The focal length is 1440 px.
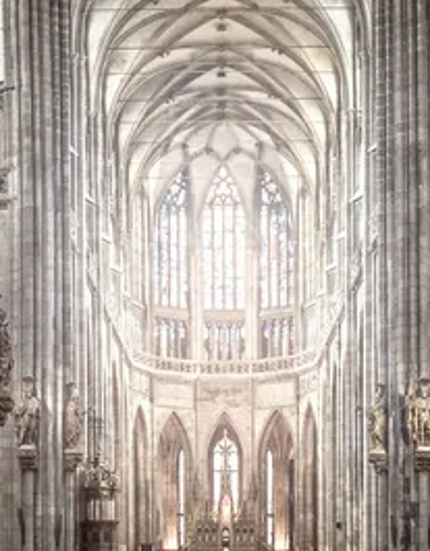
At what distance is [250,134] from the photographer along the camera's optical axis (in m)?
68.7

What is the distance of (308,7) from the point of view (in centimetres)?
4852

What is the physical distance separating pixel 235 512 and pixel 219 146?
1782 cm

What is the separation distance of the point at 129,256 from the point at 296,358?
9827 mm

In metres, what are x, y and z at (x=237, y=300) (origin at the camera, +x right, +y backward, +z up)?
(1.14, -71.89, -1.25)

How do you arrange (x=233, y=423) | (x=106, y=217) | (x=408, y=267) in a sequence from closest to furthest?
(x=408, y=267)
(x=106, y=217)
(x=233, y=423)

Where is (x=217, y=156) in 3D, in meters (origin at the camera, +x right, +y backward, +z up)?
(0.10, -70.66, 5.79)

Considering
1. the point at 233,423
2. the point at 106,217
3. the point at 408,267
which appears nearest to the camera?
the point at 408,267

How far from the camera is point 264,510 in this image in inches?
2740

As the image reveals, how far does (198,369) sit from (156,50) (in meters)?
21.8

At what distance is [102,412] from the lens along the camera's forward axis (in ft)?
167

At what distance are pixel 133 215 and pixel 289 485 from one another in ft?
50.2

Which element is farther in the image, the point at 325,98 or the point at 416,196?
the point at 325,98

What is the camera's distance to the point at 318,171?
205 feet

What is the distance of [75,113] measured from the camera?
1709 inches

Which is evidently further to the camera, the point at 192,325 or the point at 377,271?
the point at 192,325

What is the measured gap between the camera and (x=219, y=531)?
201 ft

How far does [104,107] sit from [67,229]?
14.8 meters

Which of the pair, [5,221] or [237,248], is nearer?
[5,221]

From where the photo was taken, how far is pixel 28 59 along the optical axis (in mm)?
36298

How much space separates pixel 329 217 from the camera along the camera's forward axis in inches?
2331

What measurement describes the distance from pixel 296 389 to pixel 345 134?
2062 centimetres

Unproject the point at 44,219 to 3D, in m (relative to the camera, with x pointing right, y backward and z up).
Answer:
(-4.29, -36.26, 1.41)
